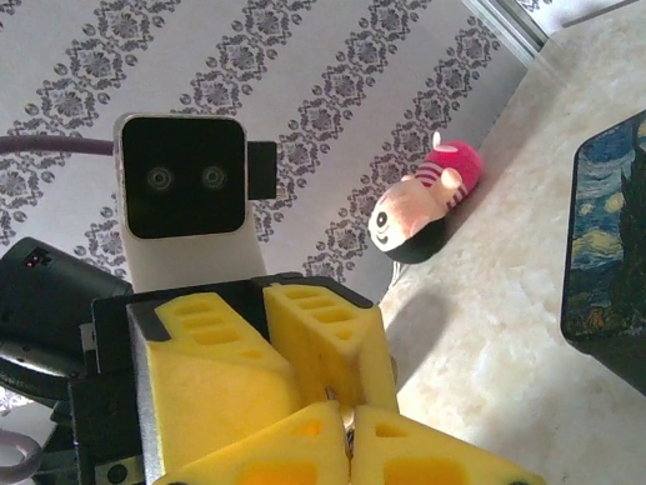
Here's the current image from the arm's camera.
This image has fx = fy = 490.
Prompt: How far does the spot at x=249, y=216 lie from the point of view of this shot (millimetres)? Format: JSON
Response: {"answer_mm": 191}

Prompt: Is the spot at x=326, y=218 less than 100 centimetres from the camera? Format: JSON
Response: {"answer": true}

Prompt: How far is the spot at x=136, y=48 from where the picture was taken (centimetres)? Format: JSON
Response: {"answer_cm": 62.8}

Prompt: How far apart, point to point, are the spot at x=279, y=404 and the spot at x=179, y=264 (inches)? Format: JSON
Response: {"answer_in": 3.8}

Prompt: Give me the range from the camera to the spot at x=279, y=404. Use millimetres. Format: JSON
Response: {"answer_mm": 103}

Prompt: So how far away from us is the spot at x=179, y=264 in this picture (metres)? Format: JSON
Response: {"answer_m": 0.184}

